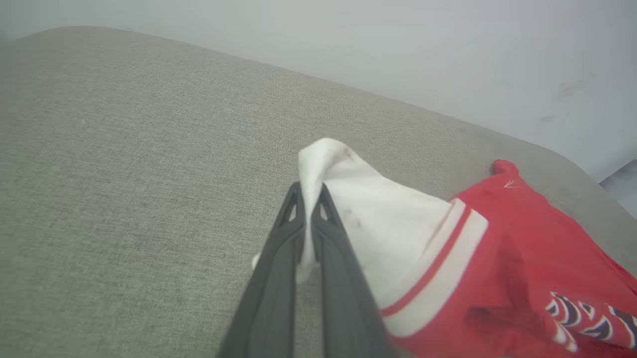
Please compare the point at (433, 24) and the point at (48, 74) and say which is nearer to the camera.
point at (48, 74)

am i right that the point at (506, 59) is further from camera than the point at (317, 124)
Yep.

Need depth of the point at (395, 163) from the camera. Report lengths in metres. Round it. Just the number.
0.28

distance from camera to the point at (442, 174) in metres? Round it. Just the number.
0.29

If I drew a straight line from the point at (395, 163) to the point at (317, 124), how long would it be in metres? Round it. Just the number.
0.10

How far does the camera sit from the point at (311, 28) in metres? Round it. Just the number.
0.52

